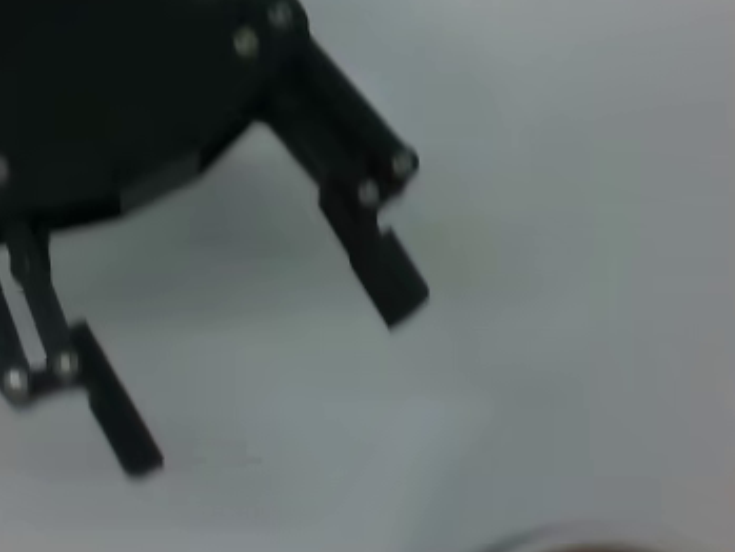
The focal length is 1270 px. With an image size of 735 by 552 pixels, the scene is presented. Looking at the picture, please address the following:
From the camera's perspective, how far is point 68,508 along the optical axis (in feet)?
1.11

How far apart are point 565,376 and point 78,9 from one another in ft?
0.54

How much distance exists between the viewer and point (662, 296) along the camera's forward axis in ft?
1.17

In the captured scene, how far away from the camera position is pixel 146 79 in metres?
0.26

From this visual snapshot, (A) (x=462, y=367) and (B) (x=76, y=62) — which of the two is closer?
(B) (x=76, y=62)

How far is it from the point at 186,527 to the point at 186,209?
0.09m

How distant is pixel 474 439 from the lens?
34.2cm

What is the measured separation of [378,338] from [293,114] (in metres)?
0.09

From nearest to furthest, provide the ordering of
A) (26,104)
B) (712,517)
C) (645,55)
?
(26,104) < (712,517) < (645,55)

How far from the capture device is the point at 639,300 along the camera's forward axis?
0.36 metres

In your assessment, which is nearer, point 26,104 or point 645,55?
point 26,104

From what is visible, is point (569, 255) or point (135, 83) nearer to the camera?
point (135, 83)

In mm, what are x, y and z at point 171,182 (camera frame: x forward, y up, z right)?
(265, 20, -41)

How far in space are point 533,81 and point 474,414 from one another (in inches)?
4.03

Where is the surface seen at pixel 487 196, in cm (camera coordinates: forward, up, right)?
(36.6, 2.3, 3.4)

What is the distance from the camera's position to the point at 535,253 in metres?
0.36

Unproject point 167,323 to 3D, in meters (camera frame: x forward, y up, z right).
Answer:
(0.354, -0.013, -0.056)

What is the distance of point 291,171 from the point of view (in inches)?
14.52

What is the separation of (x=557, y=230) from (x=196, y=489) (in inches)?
4.84

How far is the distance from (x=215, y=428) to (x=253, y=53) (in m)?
0.12

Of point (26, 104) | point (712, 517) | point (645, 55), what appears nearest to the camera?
point (26, 104)

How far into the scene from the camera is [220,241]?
1.187 feet

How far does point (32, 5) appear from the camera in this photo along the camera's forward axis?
0.862 ft
